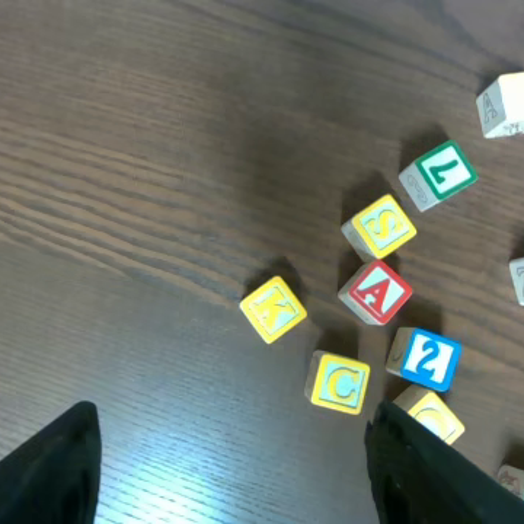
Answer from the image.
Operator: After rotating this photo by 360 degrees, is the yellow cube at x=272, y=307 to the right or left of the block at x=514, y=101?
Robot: Left
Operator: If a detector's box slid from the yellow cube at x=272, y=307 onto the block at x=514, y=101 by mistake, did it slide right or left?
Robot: Right
